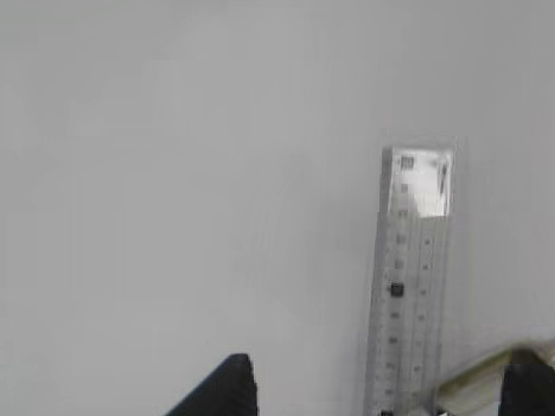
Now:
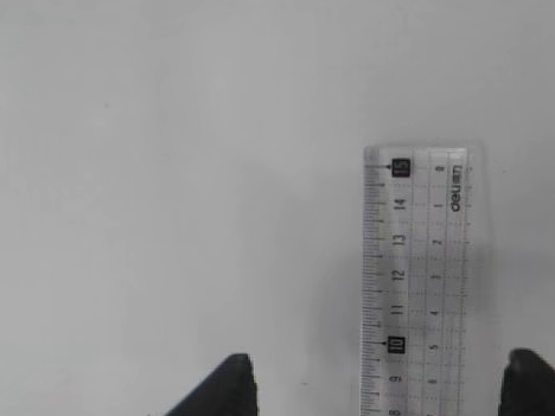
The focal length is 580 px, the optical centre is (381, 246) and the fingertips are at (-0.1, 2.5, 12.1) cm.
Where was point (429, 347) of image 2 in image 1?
[420, 292]
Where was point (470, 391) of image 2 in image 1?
[447, 326]
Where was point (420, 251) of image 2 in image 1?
[417, 223]
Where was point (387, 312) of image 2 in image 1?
[391, 265]
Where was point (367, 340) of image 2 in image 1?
[375, 287]
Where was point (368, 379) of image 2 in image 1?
[374, 316]
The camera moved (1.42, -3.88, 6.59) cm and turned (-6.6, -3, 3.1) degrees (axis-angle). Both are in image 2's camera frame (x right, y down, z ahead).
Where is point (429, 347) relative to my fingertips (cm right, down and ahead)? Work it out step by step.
Match in image 1: (420, 292)
Lens distortion: small
Corrected for the turn = (420, 292) rotated by (6.6, 3, -3.1) degrees = (451, 222)
Disparity in y = 222 - 347 = -125 px
Pixels from centre = 222 - 246 = -24 px
Depth = (focal length × move down - pixels from centre × move ahead) / disparity = (580 × (-3.88) - (-24) × 6.59) / (-125) = (-2250.4 - (-158.16)) / (-125) = -2092.24 / (-125) = 16.7 cm
Right of the camera = (x - centre x) × depth / focal length = (429 - 381) × 16.7 / 580 = 1.4 cm
Down from the camera = (y - centre y) × depth / focal length = (347 - 246) × 16.7 / 580 = 2.9 cm
Offset = (right, down, depth) - fingertips = (1.4, 2.9, 16.7) - (-0.1, 2.5, 12.1) = (1.5, 0.4, 4.6) cm
Between the fingers? no
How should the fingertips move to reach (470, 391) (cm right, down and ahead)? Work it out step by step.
Match in image 1: (447, 326)
Lens distortion: small
Corrected for the turn = (447, 326) rotated by (6.6, 3, -3.1) degrees = (480, 255)
Disparity in y = 255 - 391 = -136 px
Pixels from centre = 255 - 246 = 9 px
Depth = (focal length × move down - pixels from centre × move ahead) / disparity = (580 × (-3.88) - 9 × 6.59) / (-136) = (-2250.4 - 59.31) / (-136) = -2309.71 / (-136) = 17.0 cm
Right of the camera = (x - centre x) × depth / focal length = (470 - 381) × 17.0 / 580 = 2.6 cm
Down from the camera = (y - centre y) × depth / focal length = (391 - 246) × 17.0 / 580 = 4.2 cm
Offset = (right, down, depth) - fingertips = (2.6, 4.2, 17.0) - (-0.1, 2.5, 12.1) = (2.7, 1.7, 4.9) cm
Between the fingers? no
